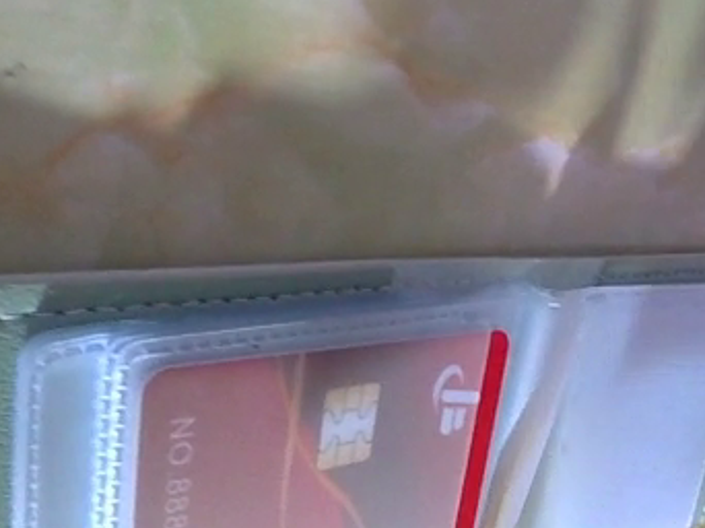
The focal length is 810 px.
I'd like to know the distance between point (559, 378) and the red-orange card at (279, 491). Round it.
2 in
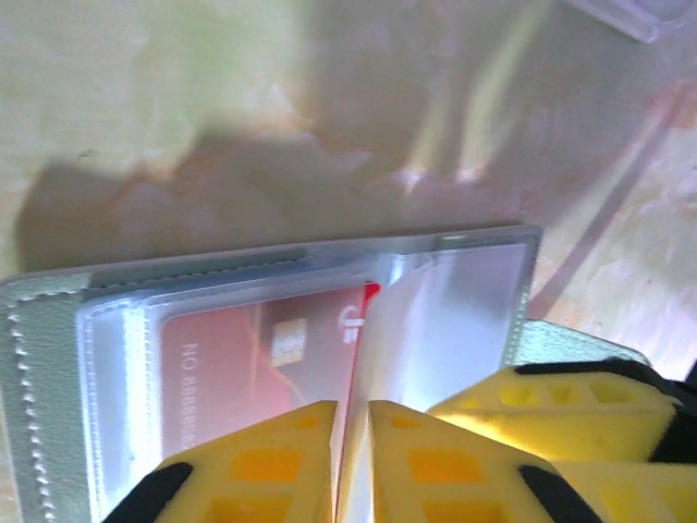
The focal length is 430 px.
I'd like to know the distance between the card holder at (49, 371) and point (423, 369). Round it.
4 in
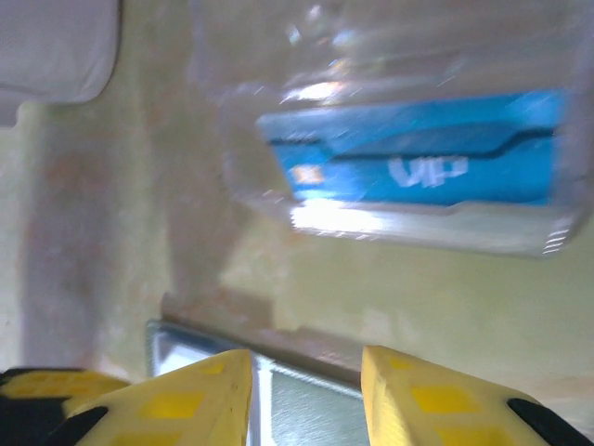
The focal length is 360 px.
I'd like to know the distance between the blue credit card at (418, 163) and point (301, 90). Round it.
3 in
